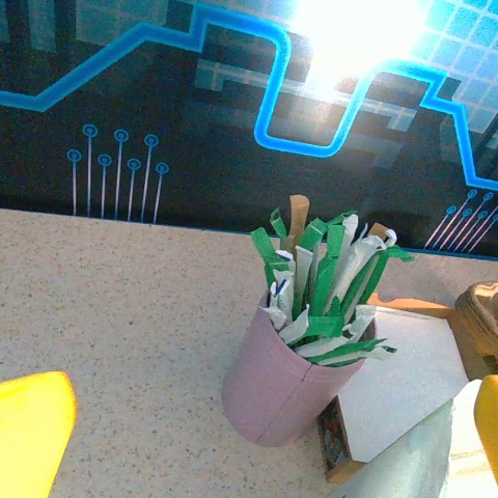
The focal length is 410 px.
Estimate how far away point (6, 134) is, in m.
0.479
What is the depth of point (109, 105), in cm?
47.9
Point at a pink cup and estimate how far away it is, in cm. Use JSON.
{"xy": [275, 393], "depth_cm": 34.3}
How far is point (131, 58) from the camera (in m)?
0.448
